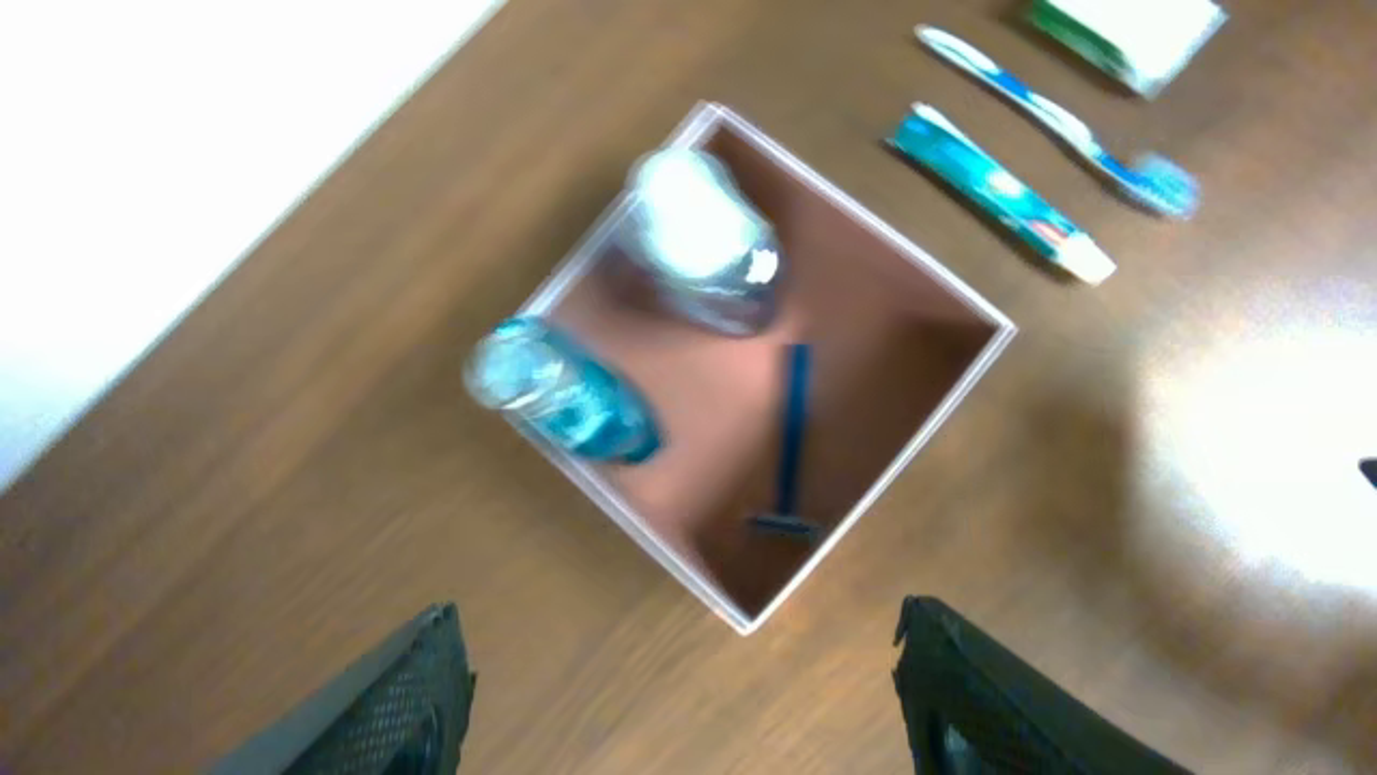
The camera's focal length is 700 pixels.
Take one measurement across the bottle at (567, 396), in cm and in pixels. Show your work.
Actual size ≈ 4.3 cm
Endpoints: (544, 438), (590, 355)
Apparent size = sqrt((590 - 544)^2 + (438 - 355)^2) = 95 px
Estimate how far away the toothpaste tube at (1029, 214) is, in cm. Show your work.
Actual size ≈ 15.2 cm
Endpoints: (904, 121), (1109, 274)
Apparent size = sqrt((1109 - 904)^2 + (274 - 121)^2) = 256 px
Distance = focal length * actual size / apparent size = 700 * 15.2 / 256 = 41.6 cm
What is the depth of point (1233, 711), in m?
0.37
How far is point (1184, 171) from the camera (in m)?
0.42
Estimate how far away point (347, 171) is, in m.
0.50
